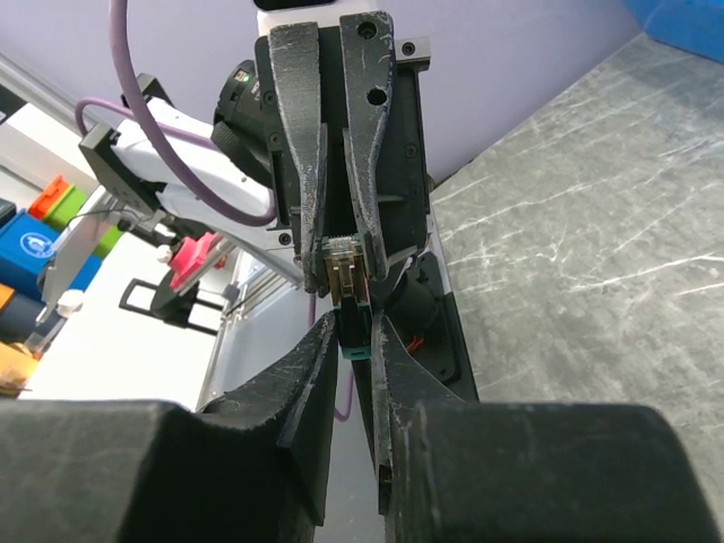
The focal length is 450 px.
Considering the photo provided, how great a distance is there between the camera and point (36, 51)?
57.5cm

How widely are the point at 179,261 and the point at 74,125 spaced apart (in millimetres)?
803

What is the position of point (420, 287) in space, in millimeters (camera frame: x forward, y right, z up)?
(505, 56, -22)

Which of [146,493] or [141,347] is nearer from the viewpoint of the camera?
[146,493]

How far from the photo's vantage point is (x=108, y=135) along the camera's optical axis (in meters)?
0.384

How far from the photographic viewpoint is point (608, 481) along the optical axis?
3.0 cm

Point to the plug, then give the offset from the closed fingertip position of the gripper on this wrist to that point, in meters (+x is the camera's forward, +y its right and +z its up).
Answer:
(343, 269), offset (-0.023, -0.002, 0.018)

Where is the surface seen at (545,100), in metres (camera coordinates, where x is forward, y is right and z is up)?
(0.653, 0.259, 0.249)

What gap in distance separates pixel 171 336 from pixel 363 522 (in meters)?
2.090

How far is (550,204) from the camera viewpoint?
499mm

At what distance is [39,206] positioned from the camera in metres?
2.543

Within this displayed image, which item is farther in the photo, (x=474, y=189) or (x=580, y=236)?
(x=474, y=189)

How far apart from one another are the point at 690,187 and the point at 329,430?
0.417 meters

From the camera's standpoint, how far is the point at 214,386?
860mm

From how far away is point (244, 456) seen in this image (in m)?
0.048

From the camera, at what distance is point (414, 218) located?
0.639ft

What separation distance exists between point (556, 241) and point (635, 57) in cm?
27.5

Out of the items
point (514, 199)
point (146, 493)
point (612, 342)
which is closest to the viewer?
point (146, 493)
